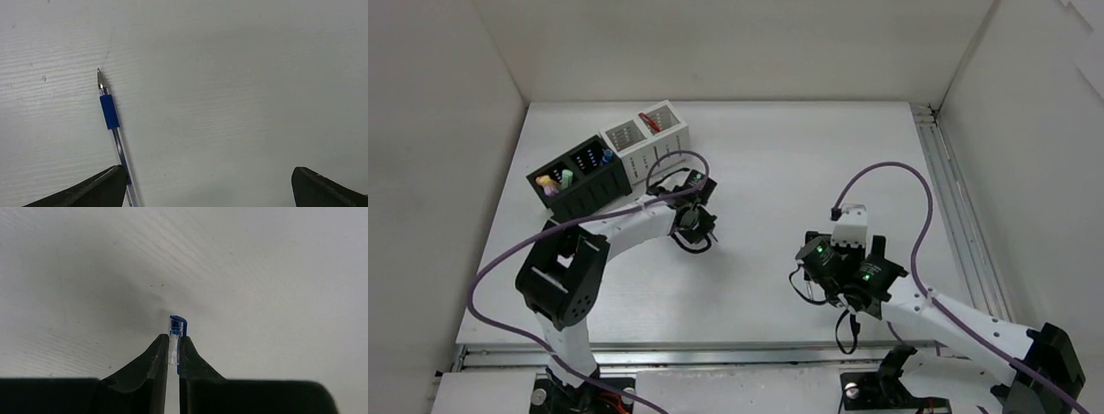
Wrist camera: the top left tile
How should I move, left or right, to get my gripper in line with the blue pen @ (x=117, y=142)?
left
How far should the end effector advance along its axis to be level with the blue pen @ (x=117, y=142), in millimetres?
approx. 69 millimeters
